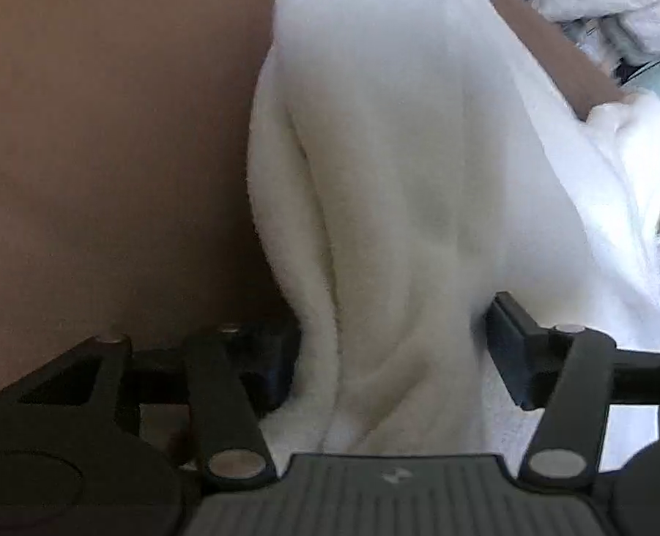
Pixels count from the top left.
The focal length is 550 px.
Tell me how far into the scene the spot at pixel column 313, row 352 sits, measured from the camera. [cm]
12.1 centimetres

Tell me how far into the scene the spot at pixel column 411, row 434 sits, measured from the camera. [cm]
12.1 centimetres

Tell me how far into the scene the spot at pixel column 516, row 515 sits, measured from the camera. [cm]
5.6 centimetres

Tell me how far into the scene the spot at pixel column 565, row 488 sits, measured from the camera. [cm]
6.0 centimetres

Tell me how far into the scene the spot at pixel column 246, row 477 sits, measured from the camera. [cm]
6.7 centimetres

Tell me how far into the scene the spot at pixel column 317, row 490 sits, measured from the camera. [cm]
6.3 centimetres

